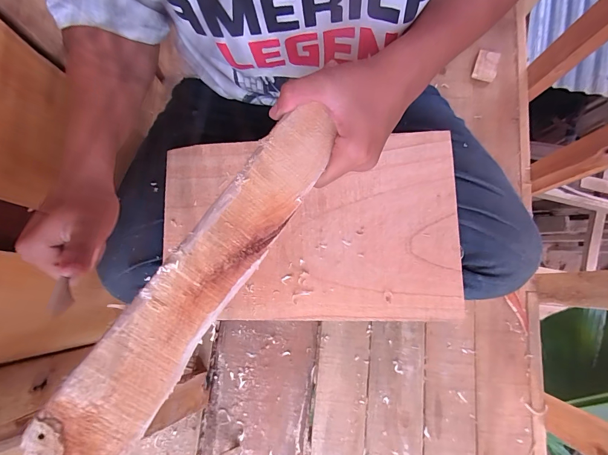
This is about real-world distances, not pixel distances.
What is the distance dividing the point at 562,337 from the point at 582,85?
3.643ft

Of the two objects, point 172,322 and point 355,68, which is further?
point 355,68

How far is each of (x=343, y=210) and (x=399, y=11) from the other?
192mm

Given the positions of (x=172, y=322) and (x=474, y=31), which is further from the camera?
(x=474, y=31)

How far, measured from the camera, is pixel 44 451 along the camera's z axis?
0.162m

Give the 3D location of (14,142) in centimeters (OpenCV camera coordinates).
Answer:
(-31.0, -9.1, 36.4)

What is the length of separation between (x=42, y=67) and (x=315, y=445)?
64.0 centimetres

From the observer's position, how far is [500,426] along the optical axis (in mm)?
555

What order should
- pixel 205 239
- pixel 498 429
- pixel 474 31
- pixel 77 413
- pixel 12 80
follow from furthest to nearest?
pixel 498 429
pixel 12 80
pixel 474 31
pixel 205 239
pixel 77 413

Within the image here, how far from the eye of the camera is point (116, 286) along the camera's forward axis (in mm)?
393

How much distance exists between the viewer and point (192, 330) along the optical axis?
0.676 ft

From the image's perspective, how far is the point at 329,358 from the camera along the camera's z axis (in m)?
0.578

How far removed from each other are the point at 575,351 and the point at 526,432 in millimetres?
564

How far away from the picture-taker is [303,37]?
0.332 m

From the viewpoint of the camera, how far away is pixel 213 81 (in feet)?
1.473

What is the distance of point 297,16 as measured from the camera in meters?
0.304

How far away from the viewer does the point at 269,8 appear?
0.969ft

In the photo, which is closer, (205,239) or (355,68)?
(205,239)

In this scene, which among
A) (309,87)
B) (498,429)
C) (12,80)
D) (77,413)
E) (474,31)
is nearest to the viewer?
(77,413)

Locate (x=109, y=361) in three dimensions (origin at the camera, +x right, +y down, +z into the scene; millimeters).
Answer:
(-104, 71, 182)

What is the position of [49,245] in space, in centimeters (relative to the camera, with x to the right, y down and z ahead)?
(-20.4, 1.5, 27.3)

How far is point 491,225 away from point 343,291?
0.178 m

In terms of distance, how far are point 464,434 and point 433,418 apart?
5.7 centimetres
